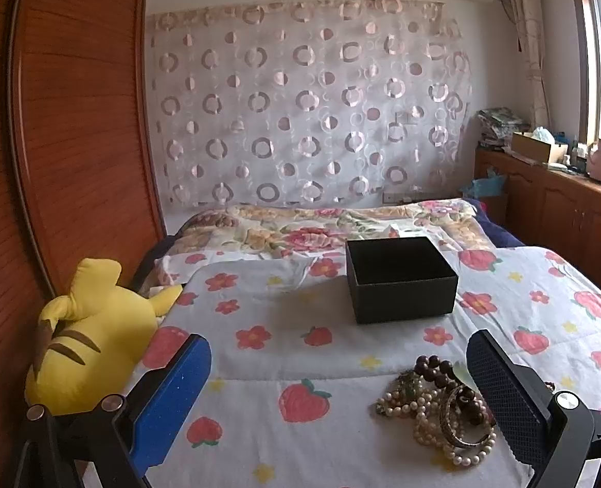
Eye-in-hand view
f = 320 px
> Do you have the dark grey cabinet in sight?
nope
> Using depth, how far is the spot at pixel [510, 68] from the spot at pixel [196, 370] (centimetres)? Round it. Say it as you would aloud.
two hundred seventy-six centimetres
> How much greater is the camera distance to the spot at pixel [281, 82] than to the spot at pixel [400, 445] (centimetres)? Round it. Say it as you would aloud.
one hundred seventy-one centimetres
